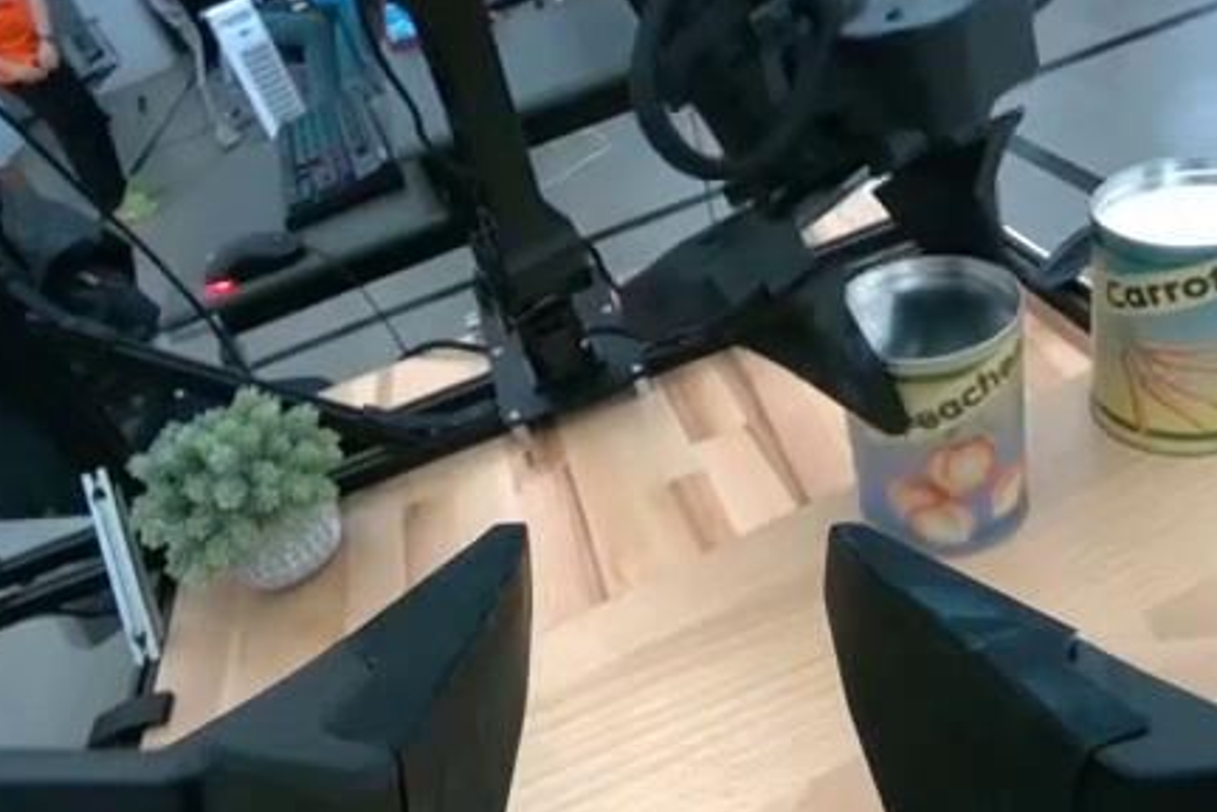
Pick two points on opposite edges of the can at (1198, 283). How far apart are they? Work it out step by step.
Physical size ~ 11.5 cm
Endpoints: (1198, 159), (1198, 452)
Apparent size = 452 - 159 = 293 px
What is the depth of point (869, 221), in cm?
84.7
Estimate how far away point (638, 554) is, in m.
0.624
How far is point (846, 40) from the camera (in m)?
0.286
